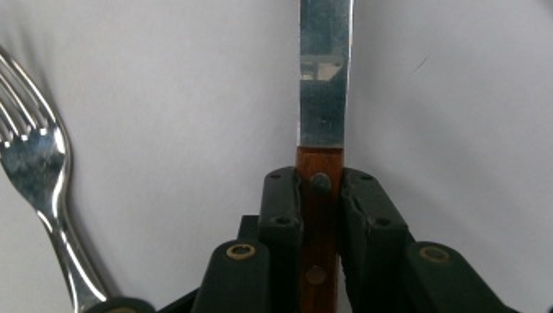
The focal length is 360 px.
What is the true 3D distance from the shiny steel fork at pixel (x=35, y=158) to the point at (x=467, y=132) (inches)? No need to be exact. 6 inches
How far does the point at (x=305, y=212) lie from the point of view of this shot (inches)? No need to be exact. 4 inches
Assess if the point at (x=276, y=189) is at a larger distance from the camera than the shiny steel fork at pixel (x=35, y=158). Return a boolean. false
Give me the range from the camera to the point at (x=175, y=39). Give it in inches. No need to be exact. 5 inches
